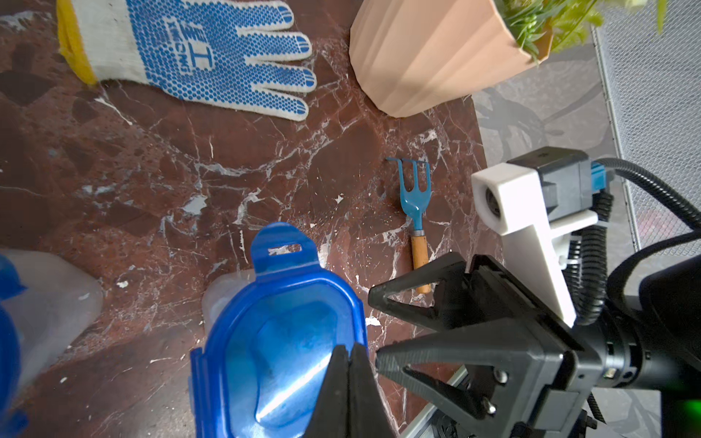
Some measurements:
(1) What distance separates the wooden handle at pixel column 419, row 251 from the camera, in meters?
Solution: 0.364 meters
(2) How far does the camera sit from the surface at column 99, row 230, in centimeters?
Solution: 18.9 centimeters
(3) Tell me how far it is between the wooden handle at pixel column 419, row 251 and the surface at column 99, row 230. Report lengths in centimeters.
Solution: 34.8 centimeters
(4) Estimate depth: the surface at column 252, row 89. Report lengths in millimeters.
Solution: 263 millimeters
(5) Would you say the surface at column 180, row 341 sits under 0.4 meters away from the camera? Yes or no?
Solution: yes
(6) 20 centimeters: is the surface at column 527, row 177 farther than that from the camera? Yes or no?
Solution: no
